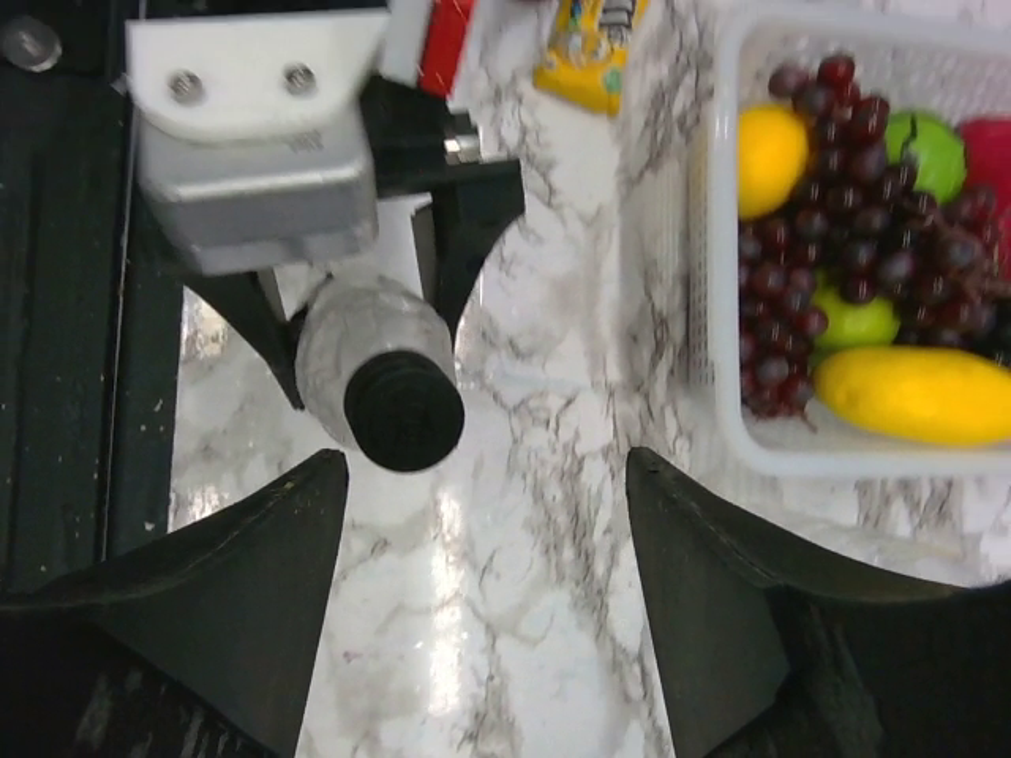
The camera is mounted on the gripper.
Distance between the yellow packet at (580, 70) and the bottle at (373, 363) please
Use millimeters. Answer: approx 320 mm
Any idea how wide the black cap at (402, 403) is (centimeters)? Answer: That'd be about 2.8 cm.
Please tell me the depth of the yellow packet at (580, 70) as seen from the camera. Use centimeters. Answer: It's about 40.1 cm away.
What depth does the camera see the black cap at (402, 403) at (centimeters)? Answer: Estimated at 15.7 cm.
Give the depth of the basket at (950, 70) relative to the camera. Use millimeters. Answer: The basket at (950, 70) sits about 386 mm away.
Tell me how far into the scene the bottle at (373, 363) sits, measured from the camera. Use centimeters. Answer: Somewhere near 16.3 cm.
